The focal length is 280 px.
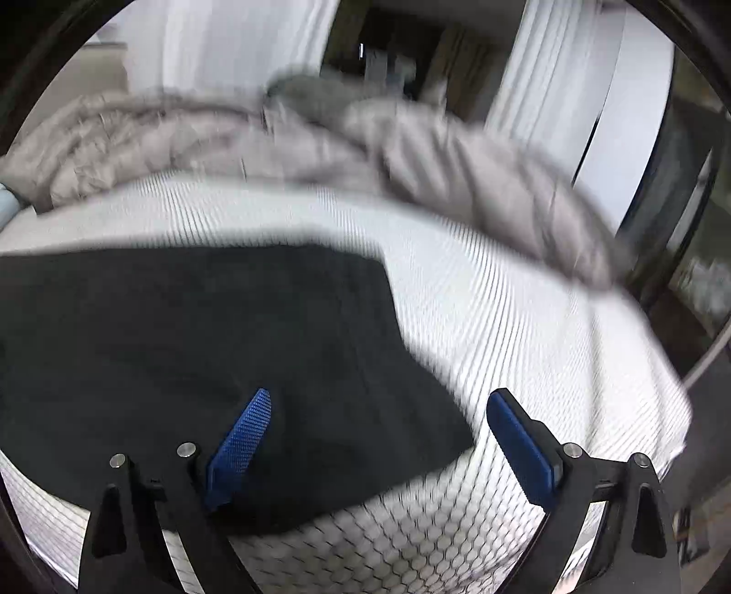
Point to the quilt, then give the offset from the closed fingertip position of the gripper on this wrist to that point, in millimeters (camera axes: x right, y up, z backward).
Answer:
(411, 150), offset (72, 360, -381)

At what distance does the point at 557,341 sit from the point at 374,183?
0.455m

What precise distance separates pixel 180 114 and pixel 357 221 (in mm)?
627

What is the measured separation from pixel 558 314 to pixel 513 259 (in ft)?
0.503

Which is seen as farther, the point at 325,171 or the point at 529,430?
the point at 325,171

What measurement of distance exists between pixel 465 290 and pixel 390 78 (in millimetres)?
3700

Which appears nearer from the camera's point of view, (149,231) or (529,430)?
(529,430)

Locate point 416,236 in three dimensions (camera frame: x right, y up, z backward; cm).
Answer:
(7.2, 12.9, -48.4)

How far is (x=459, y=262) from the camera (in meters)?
0.445

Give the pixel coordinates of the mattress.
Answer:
(411, 525)

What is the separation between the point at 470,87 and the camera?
280.8 centimetres

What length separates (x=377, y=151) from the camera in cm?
54.6

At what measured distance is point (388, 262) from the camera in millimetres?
396

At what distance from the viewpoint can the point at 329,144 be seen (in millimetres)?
554

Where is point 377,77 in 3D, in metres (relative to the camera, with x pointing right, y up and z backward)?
(0.028, 2.858, -2.639)

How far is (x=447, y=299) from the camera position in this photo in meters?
0.362

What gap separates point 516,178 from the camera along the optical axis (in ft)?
1.457

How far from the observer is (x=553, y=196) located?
0.427 metres
